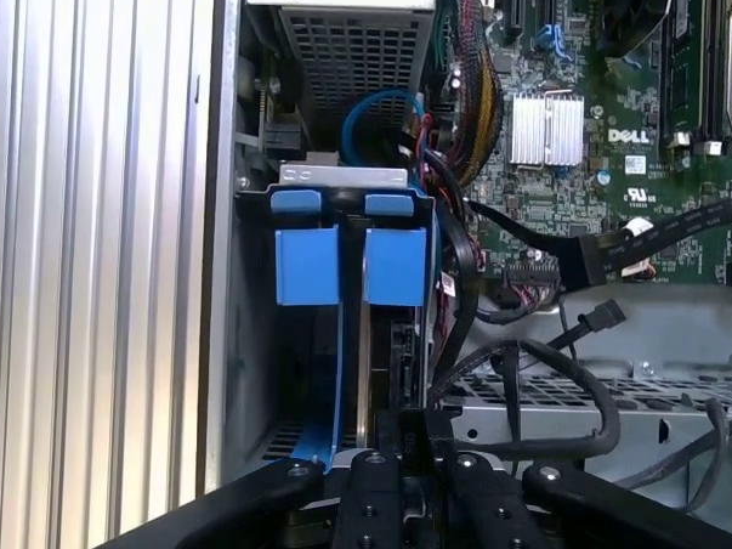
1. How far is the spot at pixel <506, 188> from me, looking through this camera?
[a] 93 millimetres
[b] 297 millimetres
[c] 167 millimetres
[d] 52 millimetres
[b] 297 millimetres
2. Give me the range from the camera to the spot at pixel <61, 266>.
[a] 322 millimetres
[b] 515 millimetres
[a] 322 millimetres
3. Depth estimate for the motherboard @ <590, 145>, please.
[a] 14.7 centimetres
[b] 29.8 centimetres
[b] 29.8 centimetres
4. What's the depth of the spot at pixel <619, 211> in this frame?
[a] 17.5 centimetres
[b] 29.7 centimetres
[b] 29.7 centimetres
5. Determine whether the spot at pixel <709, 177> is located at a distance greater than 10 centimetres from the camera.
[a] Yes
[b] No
[a] Yes
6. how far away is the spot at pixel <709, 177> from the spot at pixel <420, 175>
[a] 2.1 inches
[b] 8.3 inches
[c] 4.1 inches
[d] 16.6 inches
[b] 8.3 inches
